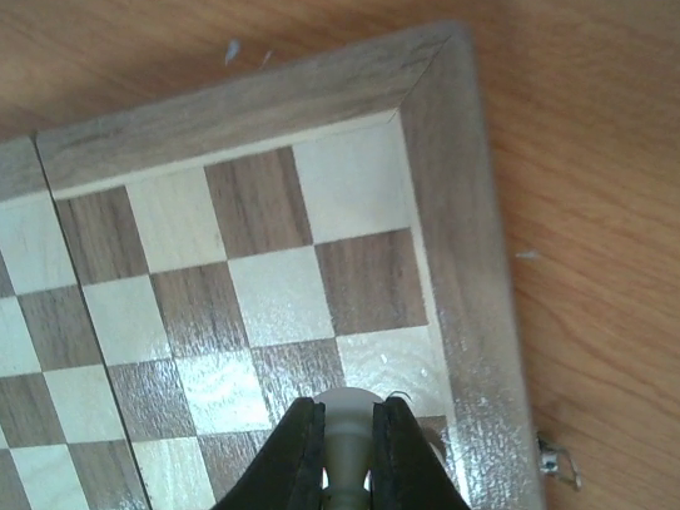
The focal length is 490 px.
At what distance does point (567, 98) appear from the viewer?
14.8 centimetres

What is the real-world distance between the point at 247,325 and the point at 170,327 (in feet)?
0.09

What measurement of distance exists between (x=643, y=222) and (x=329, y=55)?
0.11 meters

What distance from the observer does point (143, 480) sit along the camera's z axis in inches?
7.38

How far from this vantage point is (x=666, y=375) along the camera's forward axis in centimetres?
16.0

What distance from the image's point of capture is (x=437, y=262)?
0.472 feet

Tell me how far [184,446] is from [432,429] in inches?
3.56

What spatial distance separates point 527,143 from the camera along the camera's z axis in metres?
0.15

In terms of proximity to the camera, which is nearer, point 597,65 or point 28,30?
point 597,65

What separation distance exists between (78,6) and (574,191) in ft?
0.61

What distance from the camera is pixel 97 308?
6.87 inches

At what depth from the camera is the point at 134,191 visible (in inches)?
6.32

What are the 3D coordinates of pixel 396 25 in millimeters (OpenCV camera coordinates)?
(18, -73, 155)

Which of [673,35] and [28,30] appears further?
[28,30]

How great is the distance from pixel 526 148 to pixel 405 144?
44mm

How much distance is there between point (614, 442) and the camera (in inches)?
6.65

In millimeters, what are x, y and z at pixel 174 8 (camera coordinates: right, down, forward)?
(-58, -86, 170)

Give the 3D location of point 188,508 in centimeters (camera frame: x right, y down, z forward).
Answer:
(-5.7, 9.6, 18.6)

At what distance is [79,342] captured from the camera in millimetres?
180

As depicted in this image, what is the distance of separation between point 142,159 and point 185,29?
0.05 meters

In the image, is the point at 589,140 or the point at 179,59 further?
the point at 179,59
